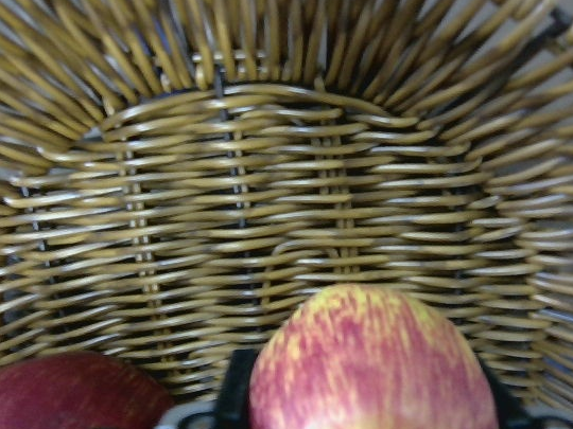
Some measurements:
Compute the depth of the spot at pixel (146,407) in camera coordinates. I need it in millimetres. It's 136 millimetres away.
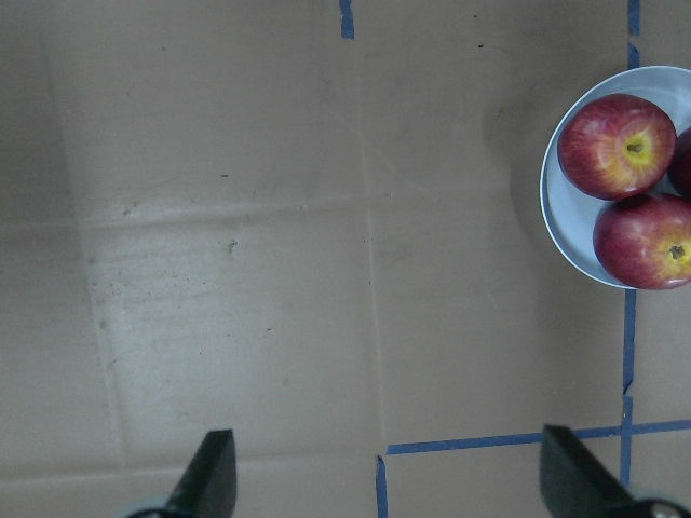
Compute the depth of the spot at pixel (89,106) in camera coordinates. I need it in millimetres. It's 416 millimetres away.
